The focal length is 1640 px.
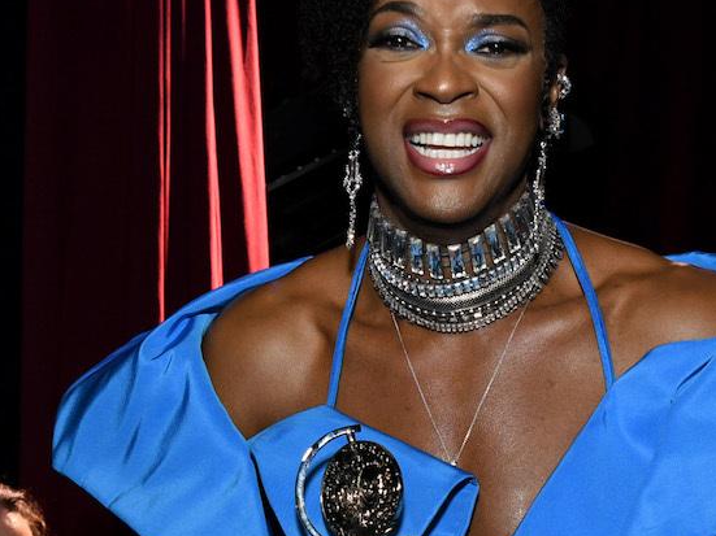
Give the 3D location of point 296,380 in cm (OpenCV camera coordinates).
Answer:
(-6, 11, 165)

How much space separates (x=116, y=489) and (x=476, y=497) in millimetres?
344

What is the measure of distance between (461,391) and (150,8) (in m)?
1.23

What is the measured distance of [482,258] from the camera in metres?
1.61

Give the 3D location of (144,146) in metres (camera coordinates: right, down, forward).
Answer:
(-0.33, -0.19, 2.58)

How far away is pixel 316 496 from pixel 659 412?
0.32 m

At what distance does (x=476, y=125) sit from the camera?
1.53 metres

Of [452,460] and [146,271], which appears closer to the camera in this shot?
[452,460]

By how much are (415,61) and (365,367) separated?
312 mm

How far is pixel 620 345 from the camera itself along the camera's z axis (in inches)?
61.7

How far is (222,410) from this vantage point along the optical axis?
160cm

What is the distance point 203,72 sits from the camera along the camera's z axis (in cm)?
273

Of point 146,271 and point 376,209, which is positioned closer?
point 376,209

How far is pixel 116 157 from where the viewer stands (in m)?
2.56

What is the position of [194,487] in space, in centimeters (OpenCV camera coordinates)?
(-15, 21, 155)

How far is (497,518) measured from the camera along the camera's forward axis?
1.53m

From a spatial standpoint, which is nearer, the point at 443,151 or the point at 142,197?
the point at 443,151

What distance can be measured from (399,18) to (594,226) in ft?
13.0

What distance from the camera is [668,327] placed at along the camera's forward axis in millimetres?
1547

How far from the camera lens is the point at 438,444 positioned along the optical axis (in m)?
1.58

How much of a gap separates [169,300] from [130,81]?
1.18 feet
